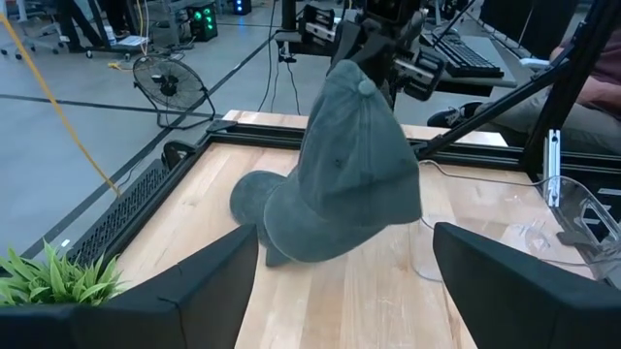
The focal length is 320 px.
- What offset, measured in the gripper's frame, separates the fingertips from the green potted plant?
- 24.6 cm to the left; 13.2 cm down; 13.8 cm forward.
